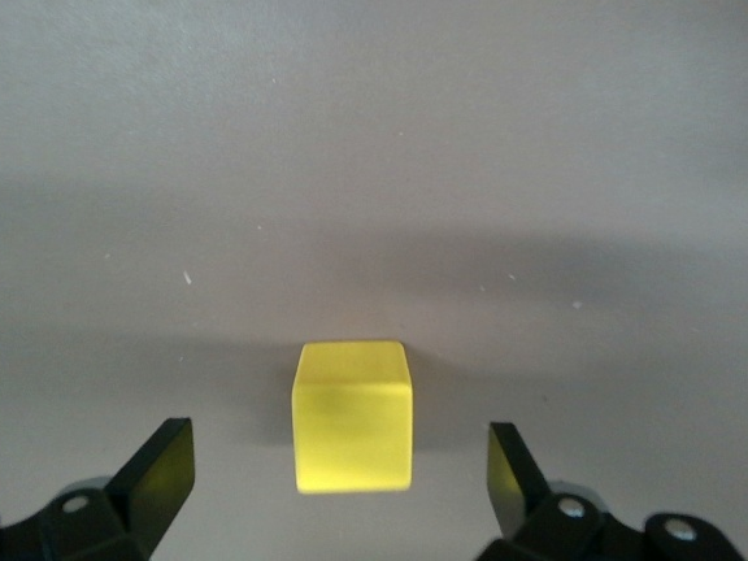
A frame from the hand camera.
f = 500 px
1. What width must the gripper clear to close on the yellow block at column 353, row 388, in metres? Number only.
0.050
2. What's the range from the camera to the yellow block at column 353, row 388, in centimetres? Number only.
20.7
